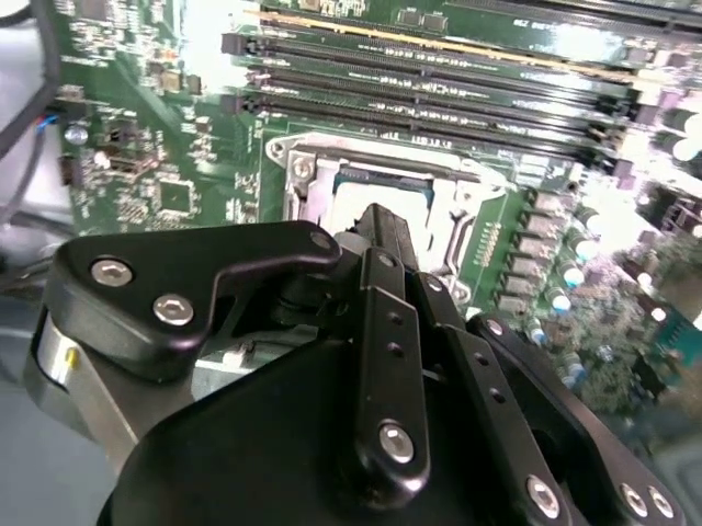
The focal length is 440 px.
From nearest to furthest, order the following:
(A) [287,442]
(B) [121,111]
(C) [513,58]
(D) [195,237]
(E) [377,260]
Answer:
(A) [287,442]
(D) [195,237]
(E) [377,260]
(C) [513,58]
(B) [121,111]

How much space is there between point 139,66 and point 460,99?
12.8 centimetres

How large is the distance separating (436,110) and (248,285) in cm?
11.4

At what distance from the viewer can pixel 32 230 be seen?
0.754 ft

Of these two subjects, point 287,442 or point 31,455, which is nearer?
point 287,442

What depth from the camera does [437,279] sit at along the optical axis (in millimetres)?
128

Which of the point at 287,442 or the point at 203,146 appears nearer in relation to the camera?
the point at 287,442

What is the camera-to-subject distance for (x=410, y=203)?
18.4cm

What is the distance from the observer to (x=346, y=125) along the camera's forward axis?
176 mm

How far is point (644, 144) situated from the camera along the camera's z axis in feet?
0.52

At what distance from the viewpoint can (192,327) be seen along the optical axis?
0.230 feet

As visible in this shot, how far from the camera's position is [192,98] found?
17.7cm

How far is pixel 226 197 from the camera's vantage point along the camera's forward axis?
0.644 ft

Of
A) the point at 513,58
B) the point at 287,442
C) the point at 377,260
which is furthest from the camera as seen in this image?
the point at 513,58

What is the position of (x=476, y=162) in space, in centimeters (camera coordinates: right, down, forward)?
(5.3, -4.1, 18.0)

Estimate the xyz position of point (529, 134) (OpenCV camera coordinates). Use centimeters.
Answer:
(7.2, -5.1, 17.3)

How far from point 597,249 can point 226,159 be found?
170mm

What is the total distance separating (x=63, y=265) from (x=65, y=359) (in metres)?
0.02

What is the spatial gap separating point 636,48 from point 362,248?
128mm

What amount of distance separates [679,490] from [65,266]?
228mm

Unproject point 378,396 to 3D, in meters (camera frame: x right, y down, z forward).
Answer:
(0.005, 0.021, 0.068)

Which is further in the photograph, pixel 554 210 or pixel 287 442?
pixel 554 210

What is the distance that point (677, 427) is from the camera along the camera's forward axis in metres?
0.21
